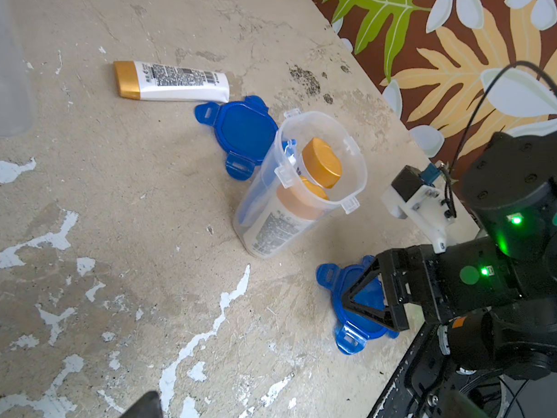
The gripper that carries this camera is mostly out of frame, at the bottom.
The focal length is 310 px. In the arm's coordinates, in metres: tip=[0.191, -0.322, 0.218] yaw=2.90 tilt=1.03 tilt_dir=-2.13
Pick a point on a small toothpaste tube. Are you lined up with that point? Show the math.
Small toothpaste tube: pixel (147, 80)
Where the gripper would land if it went straight down: (187, 410)
Gap right in the image ≈ -0.094 m
Gap up in the image ≈ 0.290 m
Image right, in the arm's axes = (cos(yaw), sin(yaw)) = (cos(2.90), sin(2.90)) = (-0.971, 0.239)
Image up, in the arm's axes = (-sin(yaw), cos(yaw)) = (-0.239, -0.971)
Move = gap right × image right + gap up × image up = -0.094 × (-0.971, 0.239) + 0.290 × (-0.239, -0.971) = (0.022, -0.304) m
Target = tip + move = (0.191, -0.322) + (0.022, -0.304) = (0.213, -0.626) m
Distance to move = √(0.022² + (-0.304)²) = 0.305 m
Lined up (within 0.02 m)? 0.305 ≥ 0.02, so no
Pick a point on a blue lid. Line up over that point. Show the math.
Blue lid: pixel (245, 128)
Where the gripper would land if it went straight down: (187, 410)
Gap right in the image ≈ 0.019 m
Gap up in the image ≈ 0.295 m
Image right, in the arm's axes = (cos(yaw), sin(yaw)) = (cos(2.90), sin(2.90)) = (-0.971, 0.239)
Image up, in the arm's axes = (-sin(yaw), cos(yaw)) = (-0.239, -0.971)
Move = gap right × image right + gap up × image up = 0.019 × (-0.971, 0.239) + 0.295 × (-0.239, -0.971) = (-0.089, -0.282) m
Target = tip + move = (0.191, -0.322) + (-0.089, -0.282) = (0.102, -0.604) m
Distance to move = √((-0.089)² + (-0.282)²) = 0.296 m
Lined up before moving (within 0.02 m)? 0.296 ≥ 0.02, so no
